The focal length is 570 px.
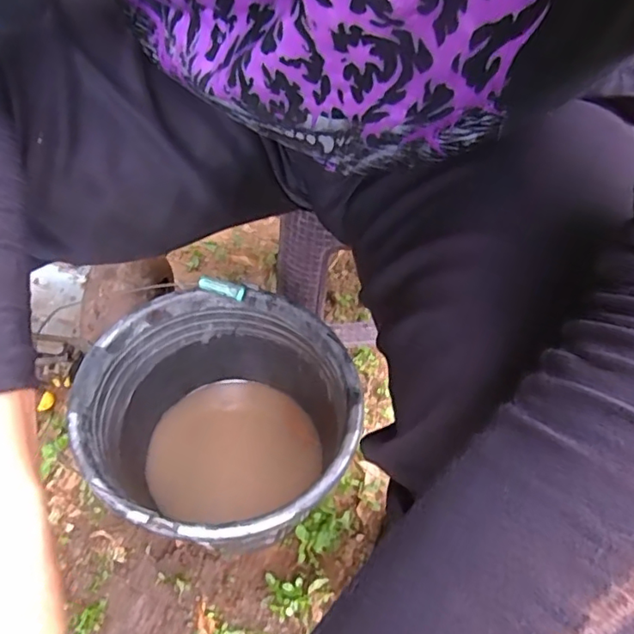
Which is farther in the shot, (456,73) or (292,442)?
(292,442)

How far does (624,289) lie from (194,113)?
356 millimetres

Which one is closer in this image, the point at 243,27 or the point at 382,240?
the point at 243,27

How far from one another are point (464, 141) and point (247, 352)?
42.4cm

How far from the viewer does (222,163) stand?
45.3 cm

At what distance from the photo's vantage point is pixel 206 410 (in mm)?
694

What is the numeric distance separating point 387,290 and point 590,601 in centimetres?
26.4

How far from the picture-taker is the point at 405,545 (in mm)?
122

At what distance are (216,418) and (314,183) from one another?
347 mm

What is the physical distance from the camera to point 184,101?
16.43 inches

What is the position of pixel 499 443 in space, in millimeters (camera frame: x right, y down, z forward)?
(43, 30, 135)

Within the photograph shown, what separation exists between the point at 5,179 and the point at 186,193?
0.577ft

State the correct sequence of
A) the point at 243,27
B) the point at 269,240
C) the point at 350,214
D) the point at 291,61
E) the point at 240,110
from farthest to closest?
1. the point at 269,240
2. the point at 350,214
3. the point at 240,110
4. the point at 243,27
5. the point at 291,61

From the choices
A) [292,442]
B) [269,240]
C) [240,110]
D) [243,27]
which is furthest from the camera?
[269,240]

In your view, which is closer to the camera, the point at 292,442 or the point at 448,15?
the point at 448,15

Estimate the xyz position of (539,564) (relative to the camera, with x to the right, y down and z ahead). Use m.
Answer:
(0.038, 0.042, 0.097)

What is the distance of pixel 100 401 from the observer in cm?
57.6

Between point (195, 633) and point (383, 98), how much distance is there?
0.58m

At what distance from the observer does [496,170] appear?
0.30 m

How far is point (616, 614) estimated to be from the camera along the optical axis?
87 mm

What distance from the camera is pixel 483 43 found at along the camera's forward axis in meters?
0.24

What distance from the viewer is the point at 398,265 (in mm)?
341

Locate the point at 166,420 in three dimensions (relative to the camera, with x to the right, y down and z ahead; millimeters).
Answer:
(-183, 125, 681)
